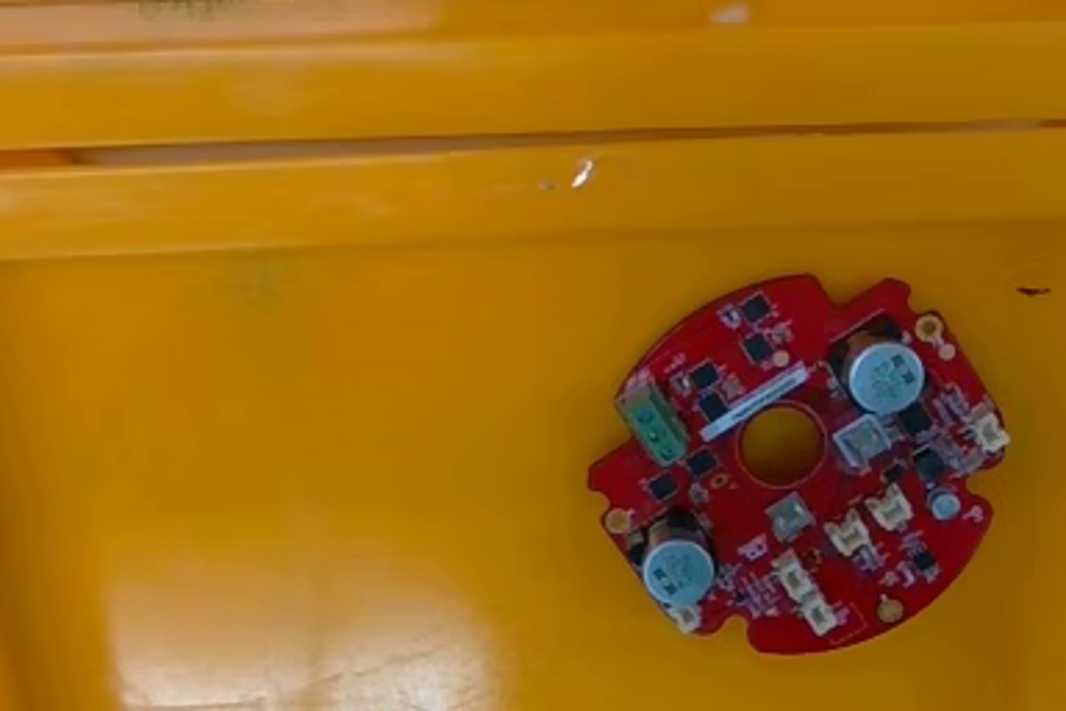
The circuit board is approximately 3.5 inches in width.
The distance from the camera to the circuit board is 9.8 inches.
